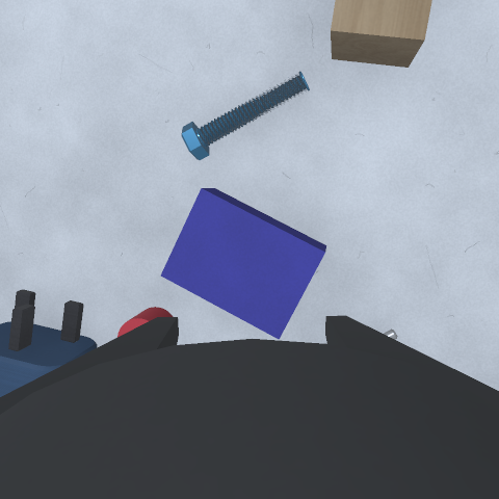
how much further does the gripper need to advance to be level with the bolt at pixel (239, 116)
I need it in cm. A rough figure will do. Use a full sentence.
Counting only the direction the gripper points, the bolt at pixel (239, 116) is ahead of the jaw tips by 8 centimetres.
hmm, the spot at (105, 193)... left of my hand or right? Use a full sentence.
To bring the tool in line with the spot at (105, 193), nudge it left.
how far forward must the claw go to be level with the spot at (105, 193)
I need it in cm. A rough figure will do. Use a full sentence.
Projected onto the approach axis, the distance from the fingertips to the spot at (105, 193) comes to 10 centimetres.
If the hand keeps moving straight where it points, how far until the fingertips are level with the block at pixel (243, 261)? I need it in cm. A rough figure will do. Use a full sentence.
In the pointing direction, the distance still to close between the jaws and the block at pixel (243, 261) is 6 centimetres.
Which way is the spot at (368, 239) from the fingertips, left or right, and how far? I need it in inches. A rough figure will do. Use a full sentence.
With respect to the gripper tips, the lateral displacement of the spot at (368, 239) is 2 inches right.
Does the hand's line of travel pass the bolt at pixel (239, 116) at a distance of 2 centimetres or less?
No
